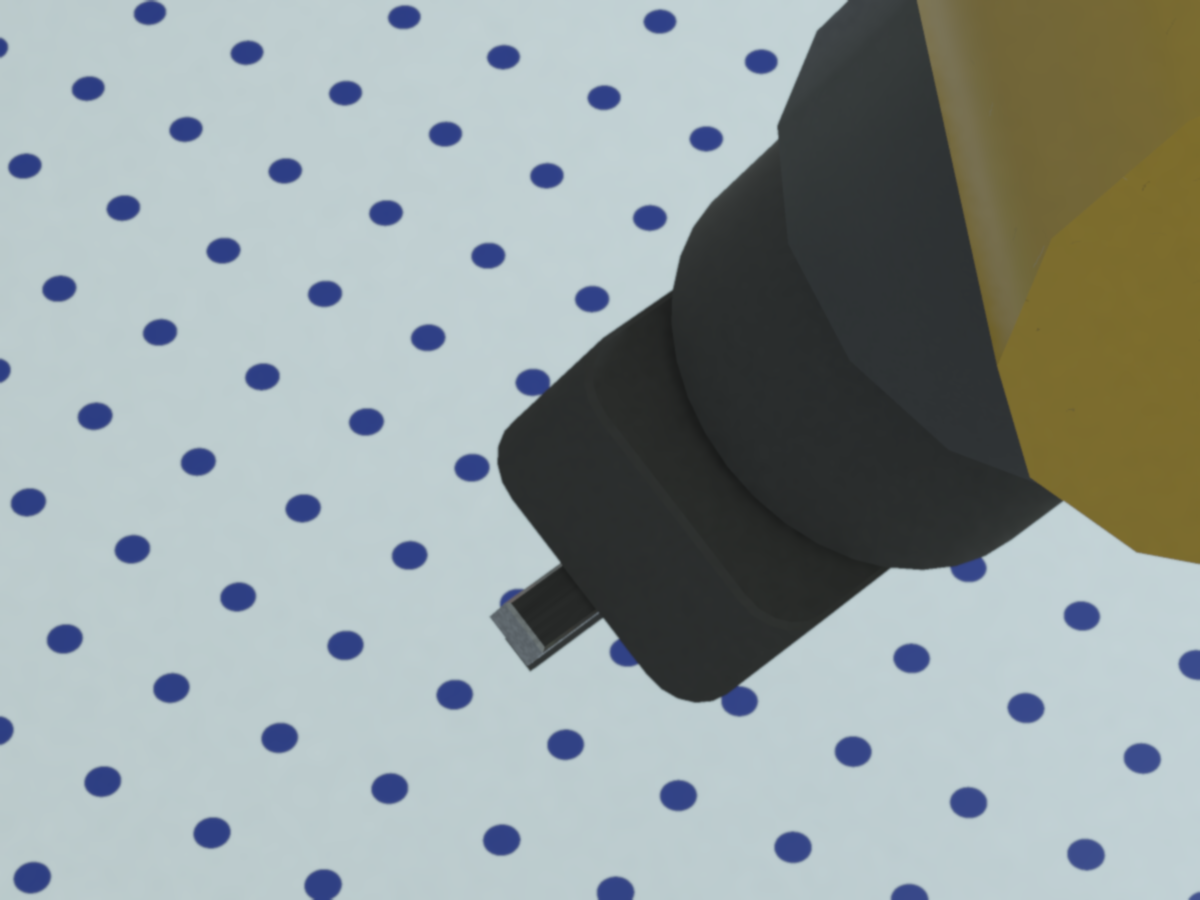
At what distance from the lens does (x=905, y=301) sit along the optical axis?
613 mm

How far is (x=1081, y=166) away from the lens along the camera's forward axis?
539 millimetres

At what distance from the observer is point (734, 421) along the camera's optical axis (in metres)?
0.659

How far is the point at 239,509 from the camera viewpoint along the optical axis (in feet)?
7.426

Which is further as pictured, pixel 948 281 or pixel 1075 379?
pixel 948 281

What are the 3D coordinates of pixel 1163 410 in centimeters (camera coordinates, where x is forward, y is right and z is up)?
(56.7, 6.5, 0.5)

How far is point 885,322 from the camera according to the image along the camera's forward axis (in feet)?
2.026

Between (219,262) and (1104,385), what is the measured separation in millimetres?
1810

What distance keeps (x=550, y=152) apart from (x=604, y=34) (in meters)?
0.081

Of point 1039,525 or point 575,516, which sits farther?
point 1039,525

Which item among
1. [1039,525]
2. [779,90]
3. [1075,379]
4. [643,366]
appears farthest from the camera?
[779,90]

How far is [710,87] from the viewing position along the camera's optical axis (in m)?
2.414

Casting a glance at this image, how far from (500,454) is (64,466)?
161.3cm

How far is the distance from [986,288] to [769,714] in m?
1.632

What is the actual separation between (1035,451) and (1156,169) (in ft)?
0.163

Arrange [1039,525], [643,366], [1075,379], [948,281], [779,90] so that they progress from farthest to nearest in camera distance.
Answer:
1. [779,90]
2. [1039,525]
3. [643,366]
4. [948,281]
5. [1075,379]

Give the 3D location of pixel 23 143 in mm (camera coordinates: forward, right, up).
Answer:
(2403, -282, 150)

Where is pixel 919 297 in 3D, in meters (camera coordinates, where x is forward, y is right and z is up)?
(0.611, 0.040, 0.019)

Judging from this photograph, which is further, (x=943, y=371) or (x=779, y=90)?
(x=779, y=90)

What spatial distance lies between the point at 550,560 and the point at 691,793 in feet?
0.468

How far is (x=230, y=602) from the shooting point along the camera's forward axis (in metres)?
2.231

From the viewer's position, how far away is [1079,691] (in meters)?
2.190

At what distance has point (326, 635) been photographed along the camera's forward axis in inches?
87.36
